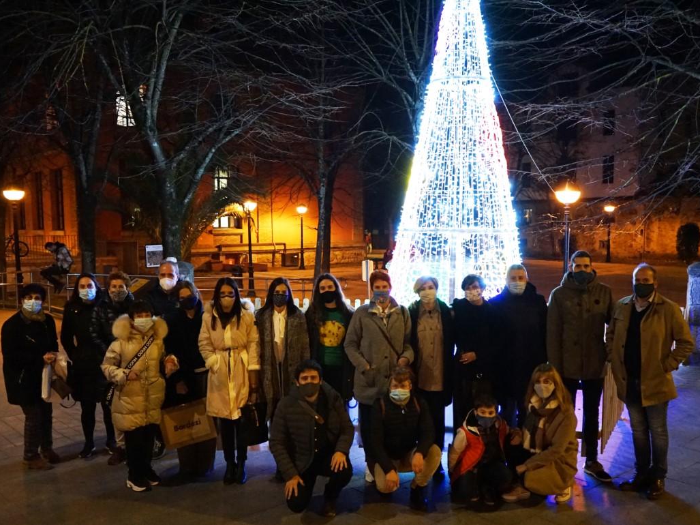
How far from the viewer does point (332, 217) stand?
32859mm

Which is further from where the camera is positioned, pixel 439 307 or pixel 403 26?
pixel 403 26

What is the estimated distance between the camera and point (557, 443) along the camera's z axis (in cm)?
454

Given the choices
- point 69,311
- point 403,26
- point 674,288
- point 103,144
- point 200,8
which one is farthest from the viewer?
point 103,144

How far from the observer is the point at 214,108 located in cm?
1276

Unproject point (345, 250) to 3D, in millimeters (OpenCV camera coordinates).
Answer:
(-248, -640, 31899)

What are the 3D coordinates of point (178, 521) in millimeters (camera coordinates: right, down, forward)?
(-1297, 1964, 4536)

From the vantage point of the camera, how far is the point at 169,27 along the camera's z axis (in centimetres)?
1176

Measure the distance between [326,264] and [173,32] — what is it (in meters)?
12.7

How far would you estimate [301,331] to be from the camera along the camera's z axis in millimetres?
5204

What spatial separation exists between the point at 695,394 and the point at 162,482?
21.9 feet

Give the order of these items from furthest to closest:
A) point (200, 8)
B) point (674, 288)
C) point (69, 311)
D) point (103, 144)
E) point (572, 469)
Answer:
point (103, 144) → point (674, 288) → point (200, 8) → point (69, 311) → point (572, 469)

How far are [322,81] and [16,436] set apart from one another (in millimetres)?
14941

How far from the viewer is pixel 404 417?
4.64m

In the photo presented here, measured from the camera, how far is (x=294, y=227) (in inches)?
1252

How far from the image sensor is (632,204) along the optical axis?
102ft

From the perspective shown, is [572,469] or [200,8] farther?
[200,8]

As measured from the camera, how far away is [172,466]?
565 cm

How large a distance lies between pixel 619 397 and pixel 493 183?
3642 mm

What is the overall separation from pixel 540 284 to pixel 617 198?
17.5 metres

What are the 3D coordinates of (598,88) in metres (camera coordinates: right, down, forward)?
(15.47, -10.86, 36.43)

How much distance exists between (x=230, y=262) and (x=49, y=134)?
1234cm
